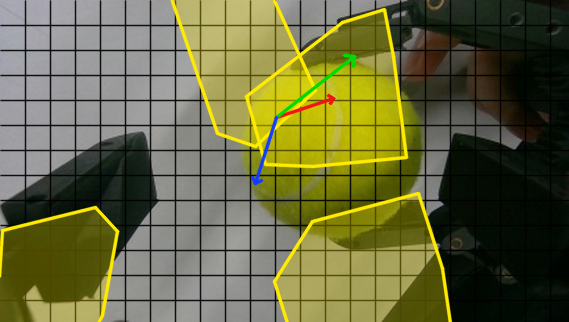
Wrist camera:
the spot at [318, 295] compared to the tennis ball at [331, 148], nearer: tennis ball at [331, 148]
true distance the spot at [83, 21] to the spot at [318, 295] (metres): 0.219
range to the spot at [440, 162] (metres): 0.199
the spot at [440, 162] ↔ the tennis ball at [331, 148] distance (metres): 0.143
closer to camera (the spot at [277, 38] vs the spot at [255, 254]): spot at [277, 38]
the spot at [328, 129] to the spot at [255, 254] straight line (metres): 0.128
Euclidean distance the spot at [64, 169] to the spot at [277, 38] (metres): 0.133
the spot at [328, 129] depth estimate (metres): 0.090
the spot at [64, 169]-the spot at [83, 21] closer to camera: spot at [64, 169]
